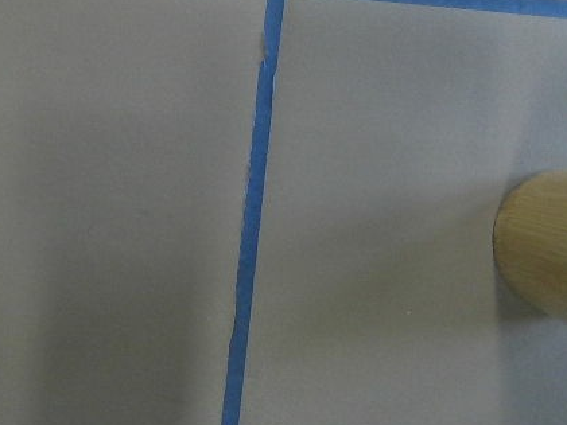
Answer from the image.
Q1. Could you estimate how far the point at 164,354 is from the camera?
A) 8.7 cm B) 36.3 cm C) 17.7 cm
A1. B)

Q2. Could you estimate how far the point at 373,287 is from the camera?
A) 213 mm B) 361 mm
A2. B)

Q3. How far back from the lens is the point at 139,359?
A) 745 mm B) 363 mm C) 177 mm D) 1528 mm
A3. B)

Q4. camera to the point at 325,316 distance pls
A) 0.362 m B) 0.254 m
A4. A)

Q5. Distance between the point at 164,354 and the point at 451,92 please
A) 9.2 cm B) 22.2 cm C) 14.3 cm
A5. B)

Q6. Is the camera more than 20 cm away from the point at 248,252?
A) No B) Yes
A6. B)

